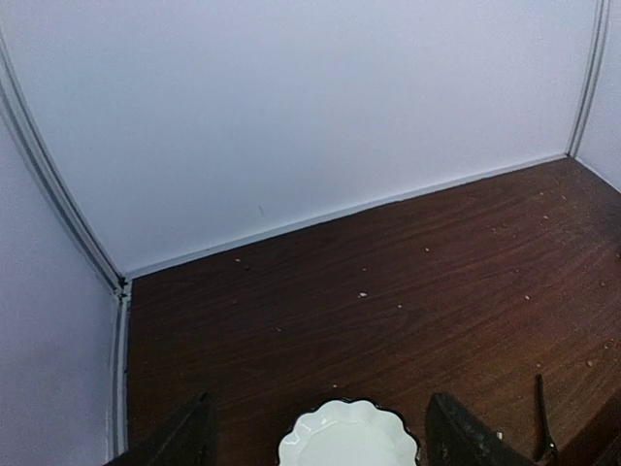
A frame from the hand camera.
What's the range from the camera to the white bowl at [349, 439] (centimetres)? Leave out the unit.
30
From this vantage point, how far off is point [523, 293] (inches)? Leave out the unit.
17
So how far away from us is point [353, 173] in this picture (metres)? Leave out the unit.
0.57
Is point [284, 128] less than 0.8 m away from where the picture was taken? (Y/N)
Y.
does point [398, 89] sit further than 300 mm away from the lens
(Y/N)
Y.
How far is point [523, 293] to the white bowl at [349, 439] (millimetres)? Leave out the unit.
330
